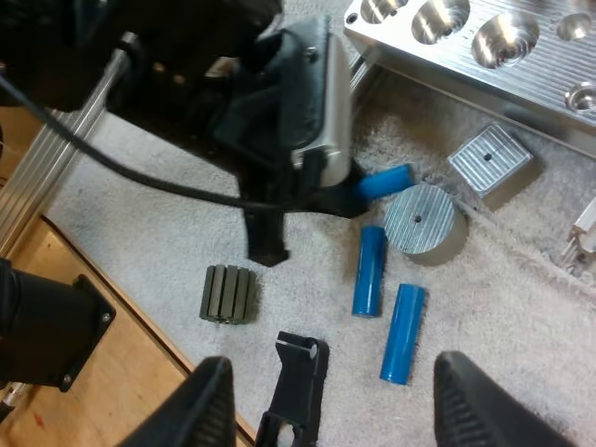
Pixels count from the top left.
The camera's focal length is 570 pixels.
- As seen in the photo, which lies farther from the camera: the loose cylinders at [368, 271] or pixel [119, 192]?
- Looks like pixel [119, 192].
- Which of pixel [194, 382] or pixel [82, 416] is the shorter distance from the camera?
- Pixel [194, 382] is the nearer one.
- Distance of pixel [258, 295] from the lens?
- Roughly 46 cm.
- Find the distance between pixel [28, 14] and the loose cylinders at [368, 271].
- I'd say 25 cm.
